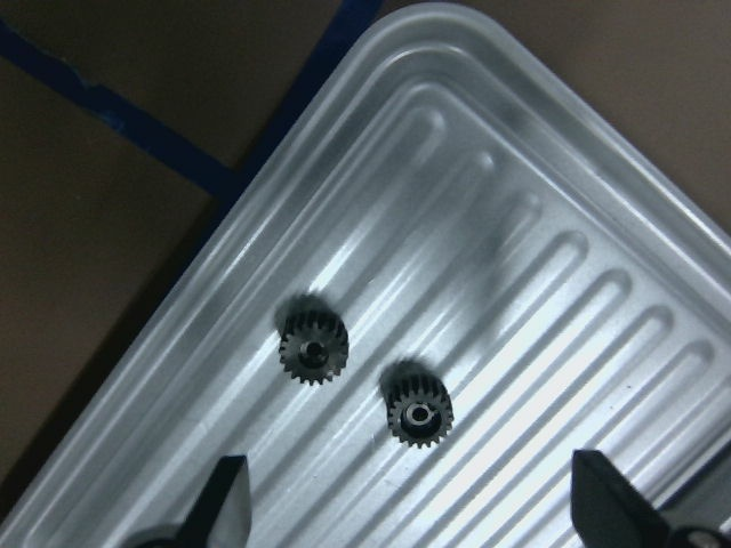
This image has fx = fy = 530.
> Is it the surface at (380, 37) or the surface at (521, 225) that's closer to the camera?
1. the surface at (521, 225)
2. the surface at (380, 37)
2
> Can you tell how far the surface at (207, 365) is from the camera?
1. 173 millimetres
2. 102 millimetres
1
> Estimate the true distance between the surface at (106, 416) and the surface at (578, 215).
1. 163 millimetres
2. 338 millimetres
1
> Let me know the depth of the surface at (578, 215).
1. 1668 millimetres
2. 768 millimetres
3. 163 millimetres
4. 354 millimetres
3
